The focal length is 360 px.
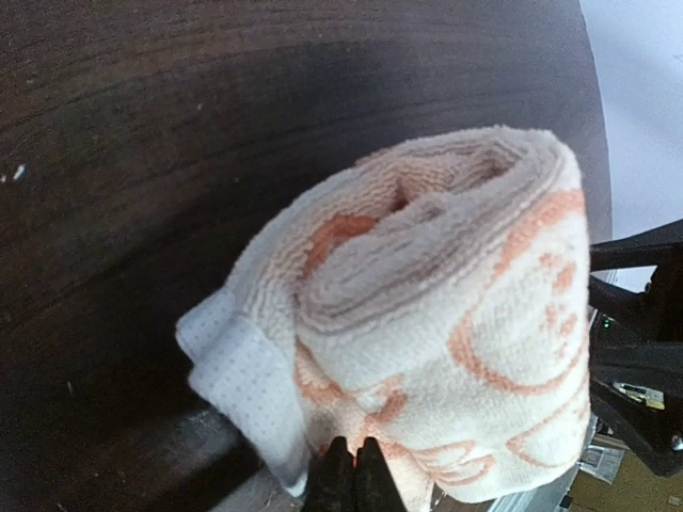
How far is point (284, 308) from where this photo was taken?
0.066m

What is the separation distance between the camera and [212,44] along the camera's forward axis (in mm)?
71

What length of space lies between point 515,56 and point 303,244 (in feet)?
0.650

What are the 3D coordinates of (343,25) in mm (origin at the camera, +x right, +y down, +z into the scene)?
(-2, -75, 94)

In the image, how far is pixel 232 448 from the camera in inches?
3.39

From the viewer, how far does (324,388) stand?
0.073 m

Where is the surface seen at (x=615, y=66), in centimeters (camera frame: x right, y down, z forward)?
(37.4, -28.3, 35.8)

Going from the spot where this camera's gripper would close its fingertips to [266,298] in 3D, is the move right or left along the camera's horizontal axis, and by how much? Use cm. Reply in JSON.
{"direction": "left", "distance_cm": 1.7}

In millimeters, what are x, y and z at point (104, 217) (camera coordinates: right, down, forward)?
(-50, -10, 61)

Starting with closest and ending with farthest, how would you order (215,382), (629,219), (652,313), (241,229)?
(215,382) < (241,229) < (652,313) < (629,219)

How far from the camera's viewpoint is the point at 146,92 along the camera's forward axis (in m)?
0.063

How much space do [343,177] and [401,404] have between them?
4.9 cm

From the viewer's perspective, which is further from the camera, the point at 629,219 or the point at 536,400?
the point at 629,219

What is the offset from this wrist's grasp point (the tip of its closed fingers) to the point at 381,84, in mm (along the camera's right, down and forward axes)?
(9, -113, 15)

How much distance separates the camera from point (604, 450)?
1.955ft

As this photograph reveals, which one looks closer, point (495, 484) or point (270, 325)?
point (270, 325)

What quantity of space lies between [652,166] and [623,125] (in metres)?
0.080

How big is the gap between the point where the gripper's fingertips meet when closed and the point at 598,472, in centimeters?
85.7

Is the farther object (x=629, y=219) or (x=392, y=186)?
(x=629, y=219)

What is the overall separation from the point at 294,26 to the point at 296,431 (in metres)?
0.104

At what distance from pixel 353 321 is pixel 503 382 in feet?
0.110

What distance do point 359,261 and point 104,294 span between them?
53 mm

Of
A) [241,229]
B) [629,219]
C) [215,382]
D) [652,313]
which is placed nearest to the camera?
[215,382]

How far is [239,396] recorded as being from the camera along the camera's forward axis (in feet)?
0.203

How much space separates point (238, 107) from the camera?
0.078 m

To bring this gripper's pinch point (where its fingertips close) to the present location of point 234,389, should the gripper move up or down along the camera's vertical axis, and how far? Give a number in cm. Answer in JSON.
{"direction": "up", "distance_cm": 3.0}

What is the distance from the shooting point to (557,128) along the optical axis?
0.762 feet
